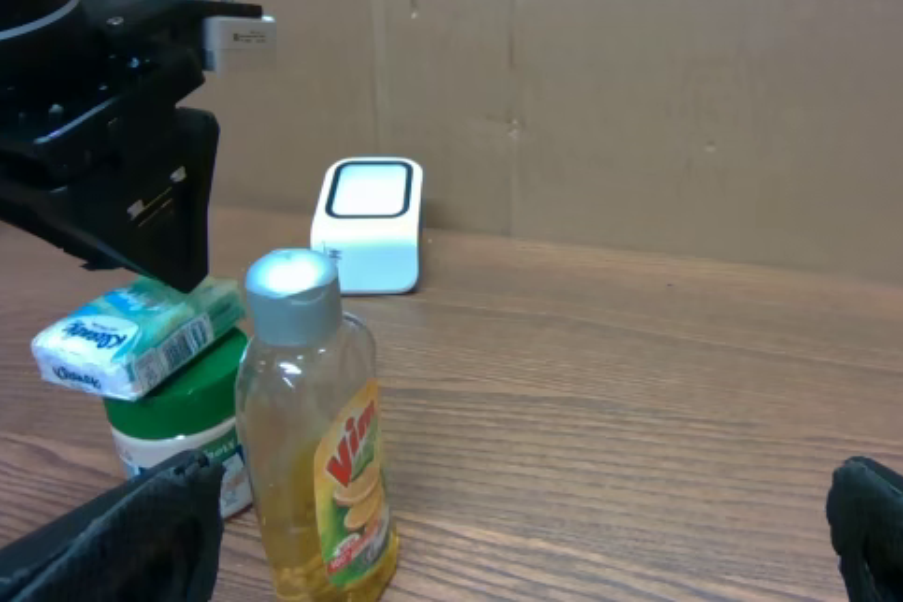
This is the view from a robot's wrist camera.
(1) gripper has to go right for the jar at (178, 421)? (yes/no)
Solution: No.
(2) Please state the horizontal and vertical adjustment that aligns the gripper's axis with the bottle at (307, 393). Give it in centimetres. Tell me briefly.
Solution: Move 8.3 cm to the left and 6.0 cm down.
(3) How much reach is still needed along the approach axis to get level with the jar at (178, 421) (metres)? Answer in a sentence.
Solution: In the gripper's forward direction, the gap from the tips to the jar at (178, 421) measures 0.143 m.
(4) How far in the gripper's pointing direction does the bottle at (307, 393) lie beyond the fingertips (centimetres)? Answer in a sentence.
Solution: Counting only the direction the gripper points, the bottle at (307, 393) is ahead of the jaw tips by 10.4 cm.
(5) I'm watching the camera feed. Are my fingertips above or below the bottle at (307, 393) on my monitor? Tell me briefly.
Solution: The fingertips appear below the bottle at (307, 393) in the picture.
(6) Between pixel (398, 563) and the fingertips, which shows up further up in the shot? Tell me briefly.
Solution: The fingertips are further up in the shot.
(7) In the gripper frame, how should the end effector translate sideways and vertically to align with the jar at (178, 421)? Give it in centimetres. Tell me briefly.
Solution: Go 16.3 cm to the left and 10.5 cm down.
